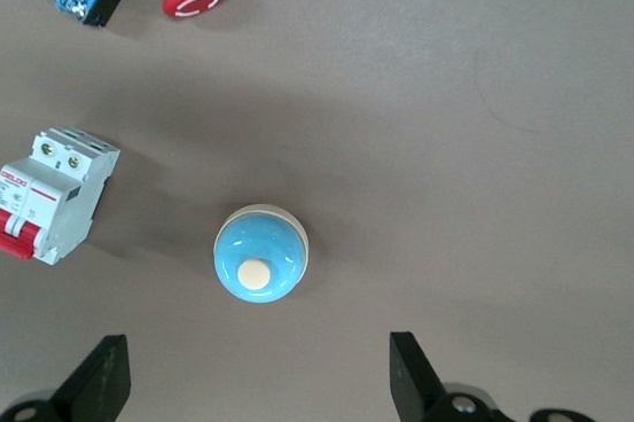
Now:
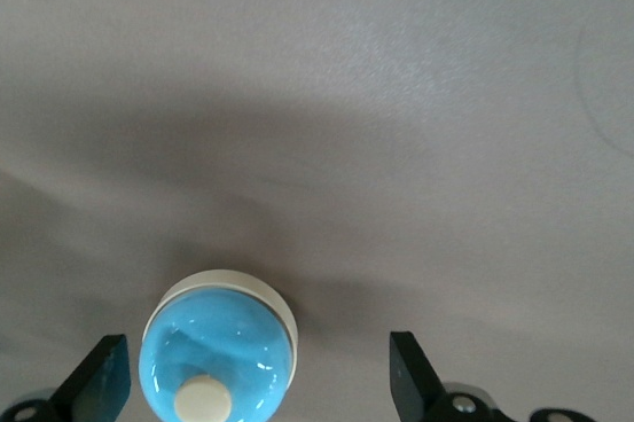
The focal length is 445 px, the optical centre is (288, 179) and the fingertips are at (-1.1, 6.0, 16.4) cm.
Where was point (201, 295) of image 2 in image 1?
[249, 217]
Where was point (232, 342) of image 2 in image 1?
[269, 243]
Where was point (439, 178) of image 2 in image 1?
[394, 144]
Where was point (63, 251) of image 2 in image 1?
[163, 195]
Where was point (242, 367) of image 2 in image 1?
[275, 258]
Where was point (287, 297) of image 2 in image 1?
[301, 220]
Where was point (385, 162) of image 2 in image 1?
[360, 135]
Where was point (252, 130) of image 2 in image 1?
[277, 116]
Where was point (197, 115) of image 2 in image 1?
[244, 108]
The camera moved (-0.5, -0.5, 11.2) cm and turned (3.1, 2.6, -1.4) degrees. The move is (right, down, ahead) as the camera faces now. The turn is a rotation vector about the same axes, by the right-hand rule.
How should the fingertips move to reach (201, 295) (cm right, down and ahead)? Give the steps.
Match in image 1: (249, 217)
Lens distortion: small
With the camera's turn undone = (249, 217) rotated by (-3.1, -2.6, 1.4) degrees = (227, 240)
Shift in y = 240 - 295 = -55 px
Pixels from centre = 240 - 179 = 61 px
Depth = (focal length * move down - pixels from centre * move ahead) / shift = (445 * (-0.5) - 61 * 11.2) / (-55) = (-222.5 - 683.2) / (-55) = -905.7 / (-55) = 16.5 cm
Right of the camera = (x - centre x) * depth / focal length = (201 - 288) * 16.5 / 445 = -3.2 cm
Down from the camera = (y - centre y) * depth / focal length = (295 - 179) * 16.5 / 445 = 4.3 cm
From the fingertips = (right, down, depth) - fingertips = (-3.2, 4.3, 16.5) - (-1.1, 6.0, 16.4) = (-2.1, -1.7, 0.1) cm
Would the fingertips close on that exact spot? maybe
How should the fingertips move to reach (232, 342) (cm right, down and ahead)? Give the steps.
Match in image 1: (269, 243)
Lens distortion: small
With the camera's turn undone = (269, 243) rotated by (-3.1, -2.6, 1.4) degrees = (247, 267)
Shift in y = 267 - 342 = -75 px
Pixels from centre = 267 - 179 = 88 px
Depth = (focal length * move down - pixels from centre * move ahead) / shift = (445 * (-0.5) - 88 * 11.2) / (-75) = (-222.5 - 985.6) / (-75) = -1208.1 / (-75) = 16.1 cm
Right of the camera = (x - centre x) * depth / focal length = (232 - 288) * 16.1 / 445 = -2.0 cm
Down from the camera = (y - centre y) * depth / focal length = (342 - 179) * 16.1 / 445 = 5.9 cm
From the fingertips = (right, down, depth) - fingertips = (-2.0, 5.9, 16.1) - (-1.1, 6.0, 16.4) = (-0.9, -0.1, -0.3) cm
Would the fingertips close on that exact spot? yes
